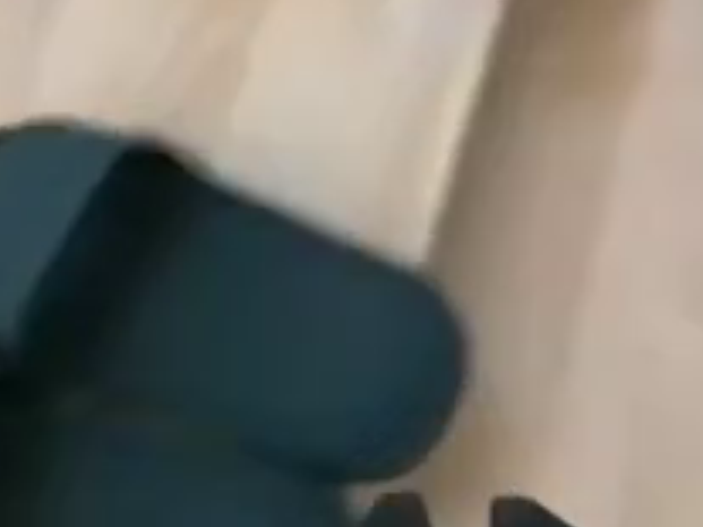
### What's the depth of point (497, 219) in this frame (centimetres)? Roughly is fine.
About 44 centimetres.

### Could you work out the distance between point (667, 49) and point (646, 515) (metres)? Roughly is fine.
It's about 0.19 metres.

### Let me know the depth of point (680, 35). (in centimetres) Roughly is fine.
The depth is 46 centimetres.

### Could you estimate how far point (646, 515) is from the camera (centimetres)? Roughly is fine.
Point (646, 515) sits about 38 centimetres away.

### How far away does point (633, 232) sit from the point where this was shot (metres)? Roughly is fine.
Around 0.43 metres.

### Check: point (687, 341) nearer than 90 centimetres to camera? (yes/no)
yes

